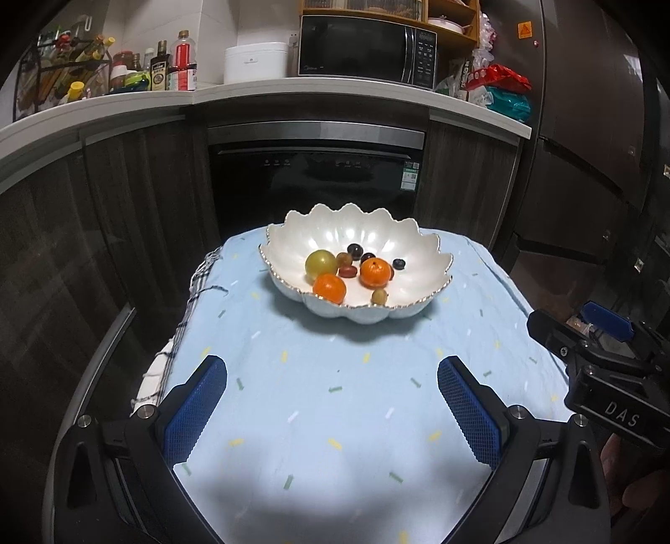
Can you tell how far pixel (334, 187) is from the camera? 65.9 cm
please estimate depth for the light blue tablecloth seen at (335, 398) 24.6 cm
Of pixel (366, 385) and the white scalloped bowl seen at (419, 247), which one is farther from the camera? the white scalloped bowl seen at (419, 247)
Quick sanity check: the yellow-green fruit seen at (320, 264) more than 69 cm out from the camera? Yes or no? no
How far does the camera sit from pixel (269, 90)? 45.9 cm
